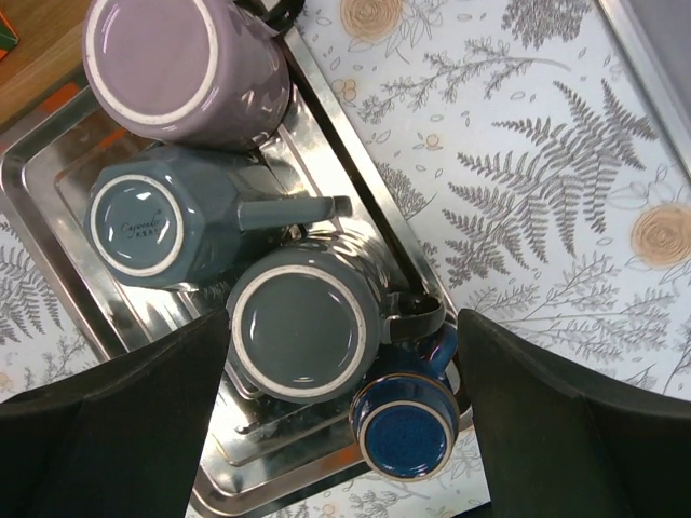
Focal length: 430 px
Comparing the tray at (274,452) with the grey mug at (180,216), the object farther away from the gripper's fingertips is the tray.
direction to move the pink mug at (190,72) to reach the blue mug at (404,412), left or right: right
the depth move for the tray at (274,452) to reach the pink mug at (190,72), relative to the camera, is closer
the on-screen vertical direction for getting the grey mug at (180,216) to the blue mug at (404,412) is down
